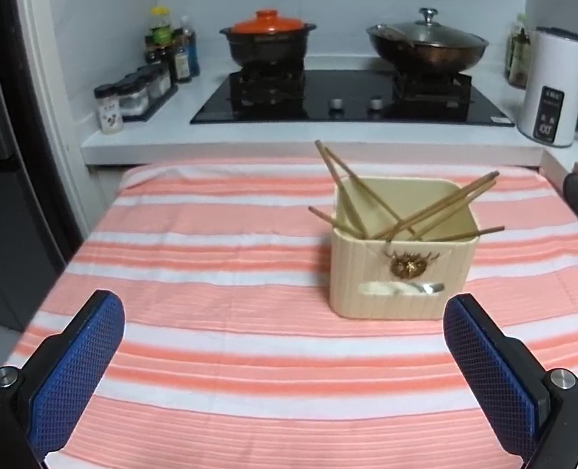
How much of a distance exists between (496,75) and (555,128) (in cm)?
58.3

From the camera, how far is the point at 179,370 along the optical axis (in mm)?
403

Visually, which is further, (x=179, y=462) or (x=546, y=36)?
(x=546, y=36)

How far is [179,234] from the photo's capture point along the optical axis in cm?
59.4

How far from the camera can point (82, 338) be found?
8.6 centimetres

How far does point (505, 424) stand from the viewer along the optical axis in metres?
0.07

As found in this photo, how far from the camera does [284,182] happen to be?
696mm

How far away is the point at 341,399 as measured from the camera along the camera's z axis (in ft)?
1.22

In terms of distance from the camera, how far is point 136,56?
3.216ft

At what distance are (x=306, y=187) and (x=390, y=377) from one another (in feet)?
1.28

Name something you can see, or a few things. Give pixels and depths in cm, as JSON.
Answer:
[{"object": "striped tablecloth", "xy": [254, 322], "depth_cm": 45.6}, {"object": "orange-lidded pot", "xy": [270, 40], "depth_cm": 83.0}, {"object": "white kettle", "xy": [562, 93], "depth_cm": 59.7}, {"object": "wok", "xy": [428, 43], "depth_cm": 73.5}, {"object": "cream utensil holder", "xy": [403, 251], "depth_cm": 37.9}]

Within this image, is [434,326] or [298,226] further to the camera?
[298,226]

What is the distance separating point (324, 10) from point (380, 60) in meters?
0.25

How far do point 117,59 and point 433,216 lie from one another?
34.78 inches

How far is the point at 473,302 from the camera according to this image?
0.336ft

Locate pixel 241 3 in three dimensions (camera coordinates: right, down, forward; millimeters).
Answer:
(-153, -738, 1065)

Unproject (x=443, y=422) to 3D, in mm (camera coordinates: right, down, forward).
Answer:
(156, 196, 335)

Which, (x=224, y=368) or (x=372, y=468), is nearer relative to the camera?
(x=372, y=468)
